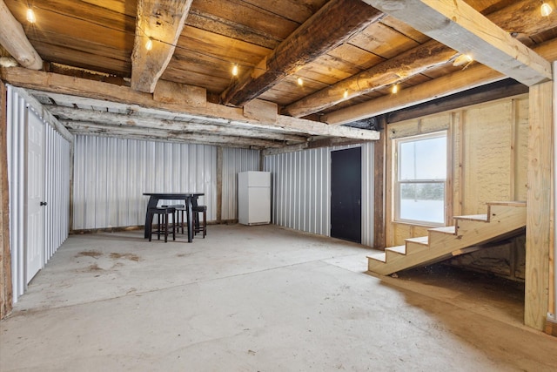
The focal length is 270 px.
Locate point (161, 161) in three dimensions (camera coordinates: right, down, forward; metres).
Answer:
(-3.13, -0.65, 7.17)

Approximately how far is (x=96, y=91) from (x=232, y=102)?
1418 mm

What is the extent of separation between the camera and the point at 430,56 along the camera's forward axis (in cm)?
223

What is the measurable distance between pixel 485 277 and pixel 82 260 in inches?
229

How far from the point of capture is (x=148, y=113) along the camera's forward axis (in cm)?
460

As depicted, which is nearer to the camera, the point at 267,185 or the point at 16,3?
the point at 16,3

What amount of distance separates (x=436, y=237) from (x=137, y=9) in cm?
340

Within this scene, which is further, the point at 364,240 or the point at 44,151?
the point at 364,240

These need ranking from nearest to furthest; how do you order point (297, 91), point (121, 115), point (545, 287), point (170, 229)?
point (545, 287)
point (297, 91)
point (121, 115)
point (170, 229)

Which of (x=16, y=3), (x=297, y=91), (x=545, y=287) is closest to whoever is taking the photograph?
(x=16, y=3)

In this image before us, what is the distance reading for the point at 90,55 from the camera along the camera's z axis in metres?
2.45

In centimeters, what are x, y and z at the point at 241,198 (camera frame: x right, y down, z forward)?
(-112, 37, 810)

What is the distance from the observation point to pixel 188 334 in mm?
2115

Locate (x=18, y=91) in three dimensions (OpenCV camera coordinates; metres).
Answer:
(-2.65, -0.96, 2.73)

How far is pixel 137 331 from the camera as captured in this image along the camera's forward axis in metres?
2.16

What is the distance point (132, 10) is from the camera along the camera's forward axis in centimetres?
175

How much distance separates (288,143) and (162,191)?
3.64 metres

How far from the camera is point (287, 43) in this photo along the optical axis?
2.10 m

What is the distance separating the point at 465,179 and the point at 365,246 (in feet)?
7.09

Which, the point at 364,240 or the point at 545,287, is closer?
the point at 545,287

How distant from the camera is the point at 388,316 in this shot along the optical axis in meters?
2.45

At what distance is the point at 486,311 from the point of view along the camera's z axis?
259 cm

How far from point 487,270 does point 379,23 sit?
359 centimetres
